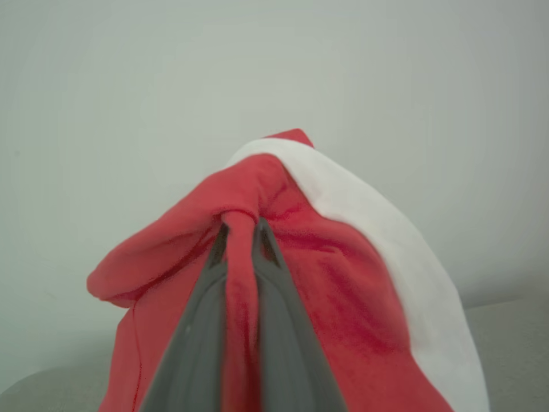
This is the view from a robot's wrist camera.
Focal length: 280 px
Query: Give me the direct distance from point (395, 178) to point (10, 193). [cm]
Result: 56.6
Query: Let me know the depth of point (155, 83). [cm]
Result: 32.6
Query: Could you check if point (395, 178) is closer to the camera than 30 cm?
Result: No.
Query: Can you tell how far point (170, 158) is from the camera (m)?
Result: 0.363
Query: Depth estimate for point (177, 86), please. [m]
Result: 0.334
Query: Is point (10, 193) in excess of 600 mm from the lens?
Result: No.
